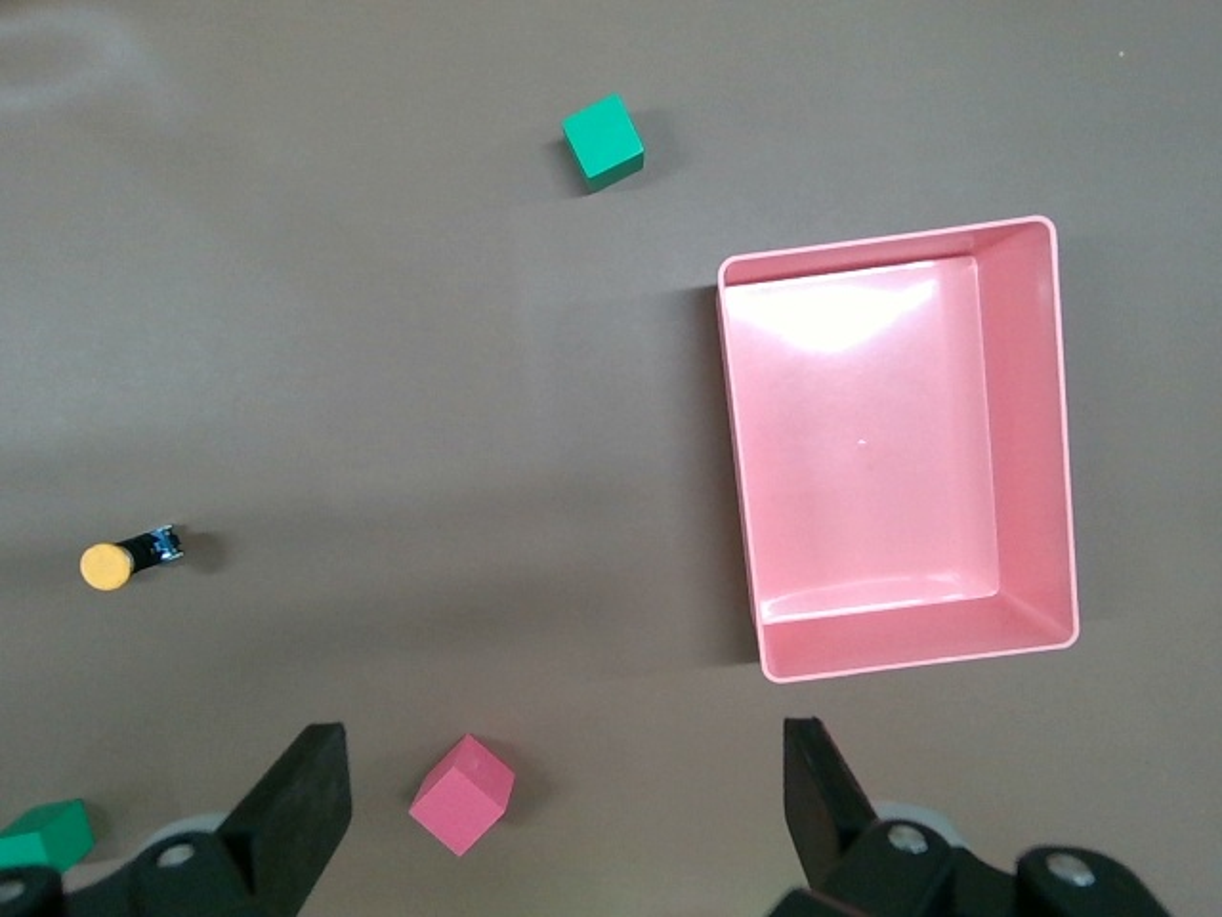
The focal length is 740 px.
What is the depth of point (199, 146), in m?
0.62
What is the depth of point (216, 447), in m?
0.65
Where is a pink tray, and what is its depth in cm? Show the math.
Location: (898, 373)
Edges: (883, 239), (930, 661)
Size in pixels = sqrt((930 - 883)^2 + (661 - 239)^2) = 425 px
True size: about 32.7 cm
Distance = focal length * true size / size in pixels = 740 * 32.7 / 425 = 56.9 cm
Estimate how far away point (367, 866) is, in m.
0.70
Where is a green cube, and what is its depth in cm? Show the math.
Location: (604, 142)
Edges: (589, 107), (621, 178)
Size in pixels = sqrt((621 - 589)^2 + (178 - 107)^2) = 78 px
True size: about 5.8 cm
Distance = focal length * true size / size in pixels = 740 * 5.8 / 78 = 55.0 cm
